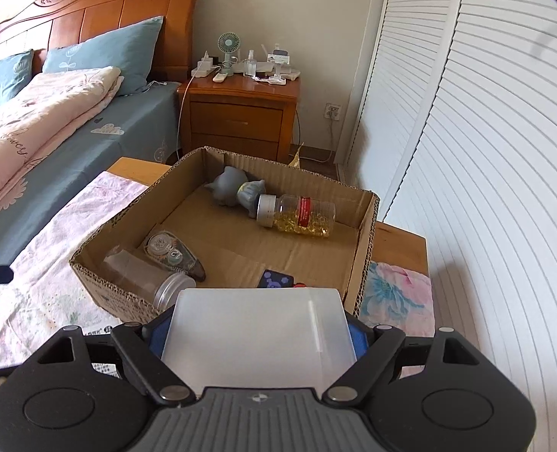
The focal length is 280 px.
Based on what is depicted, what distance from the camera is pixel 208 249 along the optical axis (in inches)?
12.53

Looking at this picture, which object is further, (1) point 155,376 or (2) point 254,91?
(2) point 254,91

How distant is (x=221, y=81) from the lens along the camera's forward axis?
3.386 feet

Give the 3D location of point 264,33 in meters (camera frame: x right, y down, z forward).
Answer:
(-0.049, -0.925, 1.133)

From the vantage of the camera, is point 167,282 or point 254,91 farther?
point 254,91

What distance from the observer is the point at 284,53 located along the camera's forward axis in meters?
1.03

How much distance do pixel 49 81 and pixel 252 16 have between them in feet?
3.16

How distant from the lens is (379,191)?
96.1 centimetres

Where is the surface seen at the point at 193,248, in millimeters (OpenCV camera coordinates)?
(-98, 25, 317)

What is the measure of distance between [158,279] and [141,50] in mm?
1136

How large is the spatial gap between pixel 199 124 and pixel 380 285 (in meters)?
1.01

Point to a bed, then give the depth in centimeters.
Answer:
(40, 117), 58.7 centimeters

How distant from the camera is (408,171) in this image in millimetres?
672

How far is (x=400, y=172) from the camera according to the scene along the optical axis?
0.72 m

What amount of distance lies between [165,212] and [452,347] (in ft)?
1.14

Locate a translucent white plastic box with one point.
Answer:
[257,327]

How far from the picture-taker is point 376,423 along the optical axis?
0.142 feet

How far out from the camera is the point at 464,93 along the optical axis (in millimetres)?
416

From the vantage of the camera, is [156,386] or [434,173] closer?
[156,386]
